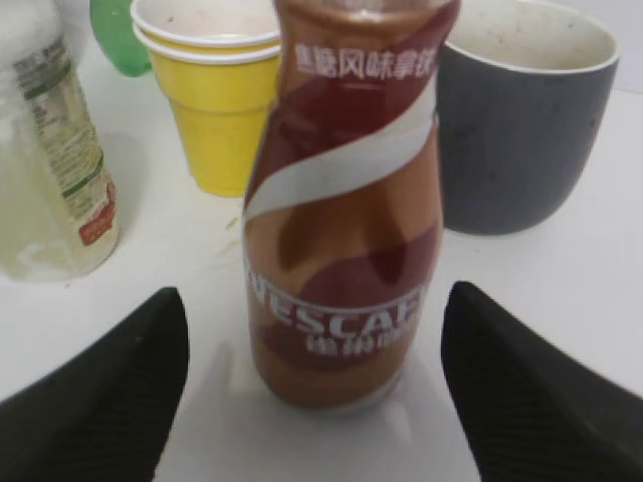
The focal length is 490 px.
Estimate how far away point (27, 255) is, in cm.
18.4
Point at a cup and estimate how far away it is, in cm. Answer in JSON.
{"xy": [518, 44], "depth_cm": 23.5}
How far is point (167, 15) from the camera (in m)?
0.216
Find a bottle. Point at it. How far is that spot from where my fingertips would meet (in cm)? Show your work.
Where the fingertips would meet: pixel (318, 326), depth ≈ 12.1 cm
Bottle: pixel (343, 208), depth ≈ 10.5 cm
Forward = object depth - fingertip depth = 10.5 - 12.1 = -1.6 cm
Right of the fingertips ≈ 0.5 cm
Down from the fingertips ≈ -2.9 cm
Straight-line distance = √(forward² + right² + down²) = √((-1.6)² + 0.5² + (-2.9)²) = 3.3 cm
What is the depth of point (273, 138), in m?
0.108
